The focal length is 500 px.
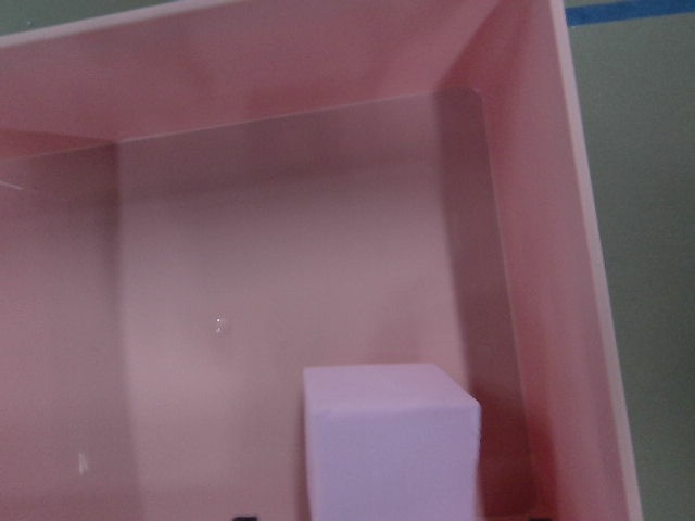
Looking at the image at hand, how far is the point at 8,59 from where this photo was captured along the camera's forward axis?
0.645 feet

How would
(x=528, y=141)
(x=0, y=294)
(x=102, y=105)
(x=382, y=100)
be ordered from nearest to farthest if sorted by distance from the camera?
(x=528, y=141) < (x=102, y=105) < (x=382, y=100) < (x=0, y=294)

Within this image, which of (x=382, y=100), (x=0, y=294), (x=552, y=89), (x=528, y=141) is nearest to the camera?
(x=552, y=89)

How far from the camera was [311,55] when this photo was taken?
0.220m

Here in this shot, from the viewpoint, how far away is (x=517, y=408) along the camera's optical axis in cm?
25.5

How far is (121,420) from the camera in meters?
0.279

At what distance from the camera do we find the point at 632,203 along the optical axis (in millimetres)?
254

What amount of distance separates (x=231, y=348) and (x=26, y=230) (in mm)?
141

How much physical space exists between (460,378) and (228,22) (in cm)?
19.6

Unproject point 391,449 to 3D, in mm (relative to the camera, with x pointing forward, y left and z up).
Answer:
(204, -18, -78)

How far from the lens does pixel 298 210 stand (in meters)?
0.272

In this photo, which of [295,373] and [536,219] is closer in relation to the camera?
[536,219]

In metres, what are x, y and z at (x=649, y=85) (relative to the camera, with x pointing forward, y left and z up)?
(0.255, -0.154, 0.089)

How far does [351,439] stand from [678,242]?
190mm

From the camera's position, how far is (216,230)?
0.277 meters

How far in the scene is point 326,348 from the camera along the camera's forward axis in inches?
10.53

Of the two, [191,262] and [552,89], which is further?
[191,262]

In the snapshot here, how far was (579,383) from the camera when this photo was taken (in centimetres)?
18.5

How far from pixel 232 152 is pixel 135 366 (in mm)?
131

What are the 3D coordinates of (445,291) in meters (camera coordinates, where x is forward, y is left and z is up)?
(0.261, -0.051, -0.017)

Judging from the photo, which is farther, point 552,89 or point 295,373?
point 295,373

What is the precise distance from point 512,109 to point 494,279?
8.5 centimetres

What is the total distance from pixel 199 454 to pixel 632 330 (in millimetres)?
236
